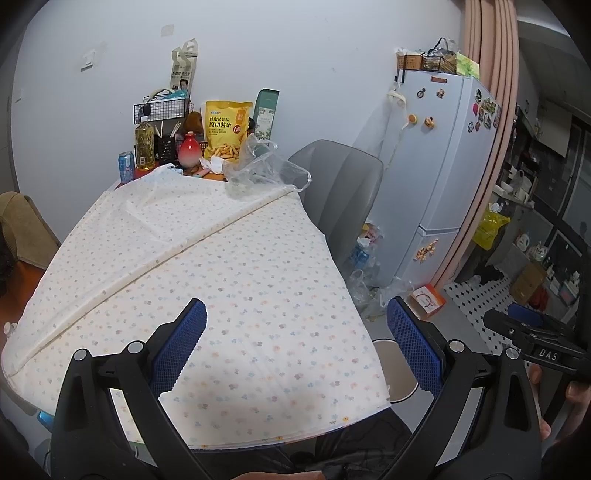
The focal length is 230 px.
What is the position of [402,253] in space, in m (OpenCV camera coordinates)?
(0.627, 0.101, 1.226)

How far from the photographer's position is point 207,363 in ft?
0.841

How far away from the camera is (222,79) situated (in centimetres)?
87.3

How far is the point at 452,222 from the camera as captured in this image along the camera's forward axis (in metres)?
1.122

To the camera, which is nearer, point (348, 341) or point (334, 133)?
point (348, 341)

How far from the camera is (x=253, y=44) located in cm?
80.4

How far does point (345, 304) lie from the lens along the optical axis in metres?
0.391

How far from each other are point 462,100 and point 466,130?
15.0cm

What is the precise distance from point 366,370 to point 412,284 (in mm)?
1248

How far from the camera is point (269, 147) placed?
0.563 meters

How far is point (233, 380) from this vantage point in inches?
9.67

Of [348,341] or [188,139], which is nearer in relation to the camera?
[348,341]

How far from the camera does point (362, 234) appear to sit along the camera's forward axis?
143.8cm

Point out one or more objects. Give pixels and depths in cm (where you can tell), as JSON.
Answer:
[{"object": "yellow snack pouch", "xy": [225, 129], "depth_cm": 83.1}, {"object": "crumpled clear plastic bag", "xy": [259, 170]}]

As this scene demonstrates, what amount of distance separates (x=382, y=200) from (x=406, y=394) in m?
1.121

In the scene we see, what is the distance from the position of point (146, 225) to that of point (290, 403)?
1.613 ft

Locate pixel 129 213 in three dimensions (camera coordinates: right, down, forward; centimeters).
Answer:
(-44.0, -6.1, 48.3)

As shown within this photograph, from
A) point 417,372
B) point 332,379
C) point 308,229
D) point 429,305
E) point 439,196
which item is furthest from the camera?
point 429,305
